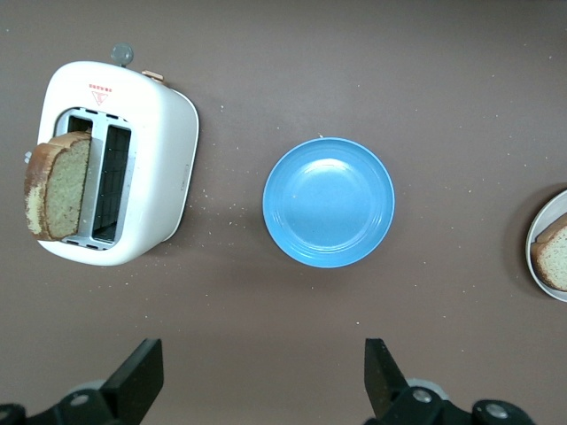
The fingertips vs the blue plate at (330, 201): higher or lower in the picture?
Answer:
Lower
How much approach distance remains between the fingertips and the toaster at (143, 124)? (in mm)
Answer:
About 209 millimetres
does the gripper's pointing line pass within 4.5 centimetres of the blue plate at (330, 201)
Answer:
No
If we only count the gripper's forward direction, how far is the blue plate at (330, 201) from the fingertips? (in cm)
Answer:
About 37.6 centimetres
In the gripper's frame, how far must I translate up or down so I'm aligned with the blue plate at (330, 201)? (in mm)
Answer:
Up: 53 millimetres
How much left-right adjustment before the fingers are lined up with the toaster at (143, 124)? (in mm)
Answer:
Left: 141 millimetres
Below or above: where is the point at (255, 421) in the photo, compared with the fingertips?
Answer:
Below
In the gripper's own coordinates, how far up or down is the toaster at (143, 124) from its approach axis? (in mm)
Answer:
Up: 141 millimetres
